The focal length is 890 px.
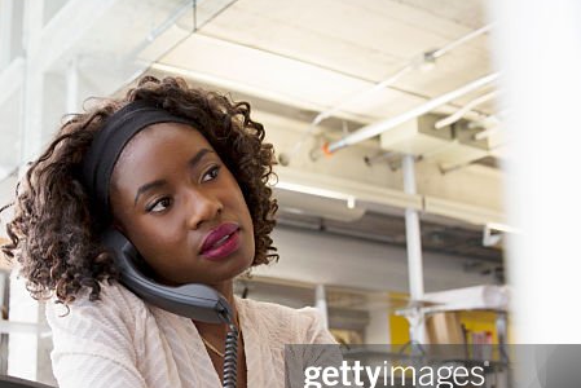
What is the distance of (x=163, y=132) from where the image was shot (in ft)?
3.41

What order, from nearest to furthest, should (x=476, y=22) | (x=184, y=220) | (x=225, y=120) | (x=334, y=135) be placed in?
1. (x=184, y=220)
2. (x=225, y=120)
3. (x=476, y=22)
4. (x=334, y=135)

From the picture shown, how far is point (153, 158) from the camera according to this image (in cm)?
101

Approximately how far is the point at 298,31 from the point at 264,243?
15.9 ft

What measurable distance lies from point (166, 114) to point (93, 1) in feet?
10.5

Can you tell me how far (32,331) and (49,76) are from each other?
4.21 ft

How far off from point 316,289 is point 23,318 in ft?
16.5

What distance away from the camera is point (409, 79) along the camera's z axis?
6.91 meters

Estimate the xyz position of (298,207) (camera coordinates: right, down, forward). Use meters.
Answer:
(0.06, 0.13, 8.36)

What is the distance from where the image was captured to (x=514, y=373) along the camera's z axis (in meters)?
0.37

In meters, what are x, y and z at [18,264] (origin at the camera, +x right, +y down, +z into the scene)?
(-0.34, 0.09, 1.08)

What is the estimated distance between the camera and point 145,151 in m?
1.02

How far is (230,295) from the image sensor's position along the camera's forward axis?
3.60 ft

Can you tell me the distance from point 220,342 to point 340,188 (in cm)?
626

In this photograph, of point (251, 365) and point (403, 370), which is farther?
point (251, 365)

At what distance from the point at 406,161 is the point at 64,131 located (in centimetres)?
713

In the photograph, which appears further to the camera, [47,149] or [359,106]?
[359,106]

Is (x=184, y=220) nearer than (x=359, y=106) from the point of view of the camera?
Yes

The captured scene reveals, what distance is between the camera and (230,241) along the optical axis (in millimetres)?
995

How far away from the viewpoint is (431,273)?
1029 cm

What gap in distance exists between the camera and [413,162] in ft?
26.9

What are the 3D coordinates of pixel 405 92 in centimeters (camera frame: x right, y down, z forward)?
(87, -78, 715)

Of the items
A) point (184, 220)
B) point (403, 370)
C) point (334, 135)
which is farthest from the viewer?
point (334, 135)
